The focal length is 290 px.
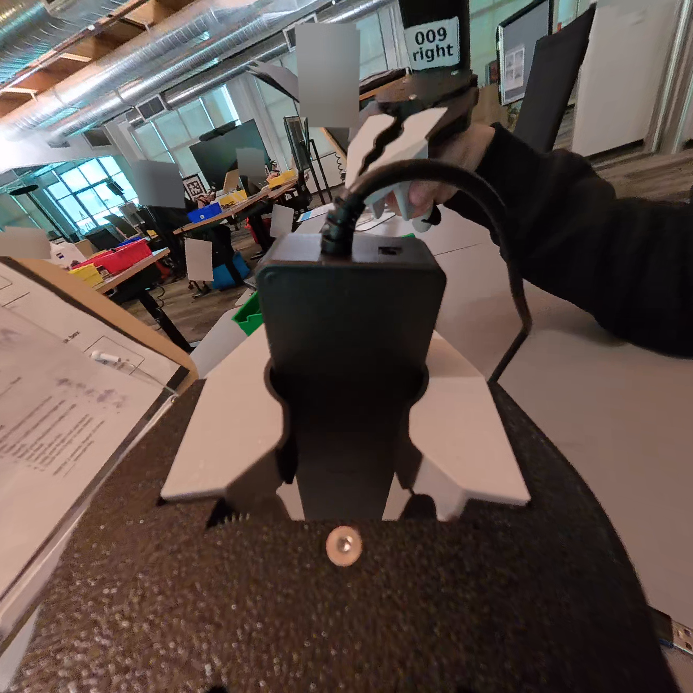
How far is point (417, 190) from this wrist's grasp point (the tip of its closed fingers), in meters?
0.14

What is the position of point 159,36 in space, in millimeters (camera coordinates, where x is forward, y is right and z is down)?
(4218, -2715, -4501)

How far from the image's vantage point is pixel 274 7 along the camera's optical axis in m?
4.32

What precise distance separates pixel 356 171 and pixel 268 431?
18.1 cm

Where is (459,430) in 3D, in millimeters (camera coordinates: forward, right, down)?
(76, 30, 22)

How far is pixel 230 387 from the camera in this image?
90 mm

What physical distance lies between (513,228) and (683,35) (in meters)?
4.09

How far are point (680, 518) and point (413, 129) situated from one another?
12.73 inches

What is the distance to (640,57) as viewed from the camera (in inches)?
103.89

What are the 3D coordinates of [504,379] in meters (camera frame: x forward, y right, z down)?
(0.337, 0.183, 0.038)

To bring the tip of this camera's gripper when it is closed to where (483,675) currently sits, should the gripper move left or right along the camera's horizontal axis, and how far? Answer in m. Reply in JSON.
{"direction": "right", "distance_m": 0.018}

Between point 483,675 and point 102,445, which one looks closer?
point 483,675

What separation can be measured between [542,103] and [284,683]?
1469 mm

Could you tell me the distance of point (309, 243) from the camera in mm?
80

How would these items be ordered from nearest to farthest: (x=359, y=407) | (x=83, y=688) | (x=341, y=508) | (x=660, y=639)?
(x=83, y=688), (x=359, y=407), (x=341, y=508), (x=660, y=639)

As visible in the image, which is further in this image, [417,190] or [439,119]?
[417,190]

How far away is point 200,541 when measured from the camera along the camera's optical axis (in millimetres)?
51

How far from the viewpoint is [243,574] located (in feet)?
0.15

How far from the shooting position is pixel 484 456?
70 mm

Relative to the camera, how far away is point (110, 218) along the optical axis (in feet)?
15.37

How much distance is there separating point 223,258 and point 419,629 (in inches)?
143.96

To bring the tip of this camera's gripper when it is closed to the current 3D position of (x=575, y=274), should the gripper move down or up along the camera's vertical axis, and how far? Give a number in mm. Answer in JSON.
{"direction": "up", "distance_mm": 59}

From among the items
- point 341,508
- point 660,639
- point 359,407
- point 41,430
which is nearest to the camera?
point 359,407

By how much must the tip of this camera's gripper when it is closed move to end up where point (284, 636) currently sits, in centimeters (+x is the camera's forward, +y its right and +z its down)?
(-11.2, -0.9, 5.5)

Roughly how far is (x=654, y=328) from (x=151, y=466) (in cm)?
41.7

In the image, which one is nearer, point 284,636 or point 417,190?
point 284,636

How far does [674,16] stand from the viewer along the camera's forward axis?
246.6 centimetres
